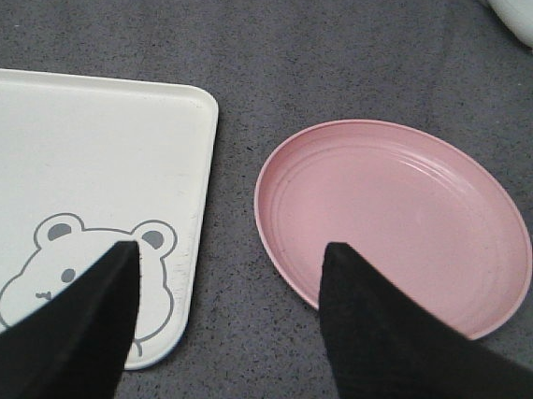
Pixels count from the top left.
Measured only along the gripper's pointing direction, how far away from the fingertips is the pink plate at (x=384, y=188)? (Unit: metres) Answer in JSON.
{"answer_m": 0.249}

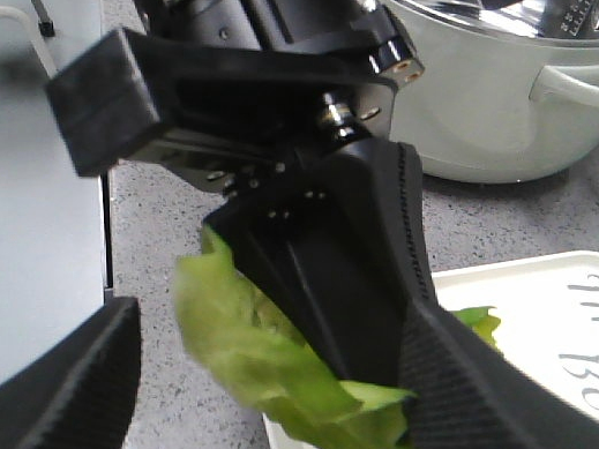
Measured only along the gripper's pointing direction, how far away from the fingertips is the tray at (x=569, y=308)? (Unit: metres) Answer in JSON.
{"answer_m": 0.224}

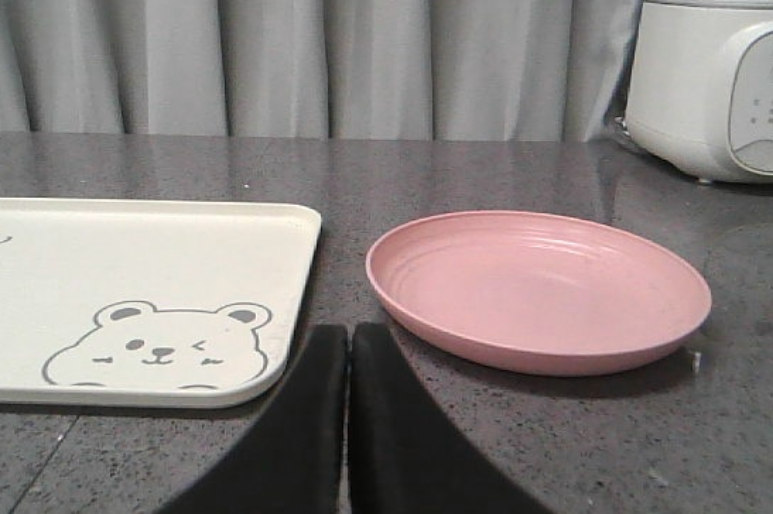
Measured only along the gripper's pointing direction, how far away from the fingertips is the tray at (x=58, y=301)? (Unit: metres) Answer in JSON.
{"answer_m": 0.282}

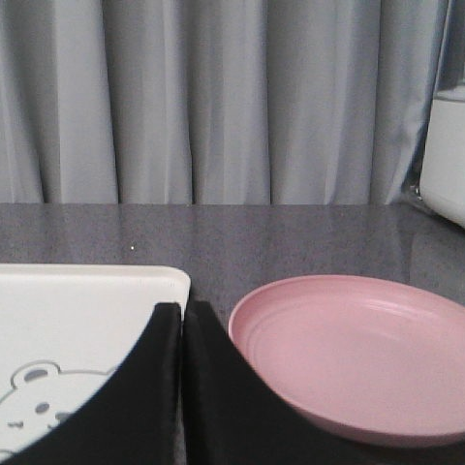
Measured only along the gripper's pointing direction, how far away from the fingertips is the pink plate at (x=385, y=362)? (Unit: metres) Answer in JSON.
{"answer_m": 0.191}

